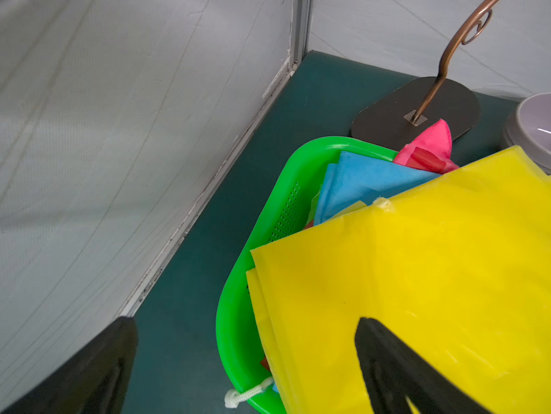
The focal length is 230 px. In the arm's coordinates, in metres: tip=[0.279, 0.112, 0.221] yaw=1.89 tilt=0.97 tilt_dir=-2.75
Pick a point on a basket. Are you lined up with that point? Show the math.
Basket: at (283, 216)
Where the gripper would land if it went straight down: (260, 334)
Gap right in the image ≈ 0.027 m
Gap up in the image ≈ 0.109 m
Image right, in the arm's axes = (cos(yaw), sin(yaw)) = (cos(1.89), sin(1.89)) = (-0.314, 0.949)
Image up, in the arm's axes = (-sin(yaw), cos(yaw)) = (-0.949, -0.314)
Move = gap right * image right + gap up * image up = 0.027 * (-0.314, 0.949) + 0.109 * (-0.949, -0.314) = (-0.112, -0.009) m
Goal = tip + move = (0.279, 0.112) + (-0.112, -0.009) = (0.167, 0.103) m
Distance to move = sqrt((-0.112)^2 + (-0.009)^2) = 0.112 m
Lined up (within 0.02 m)? 0.112 >= 0.02, so no
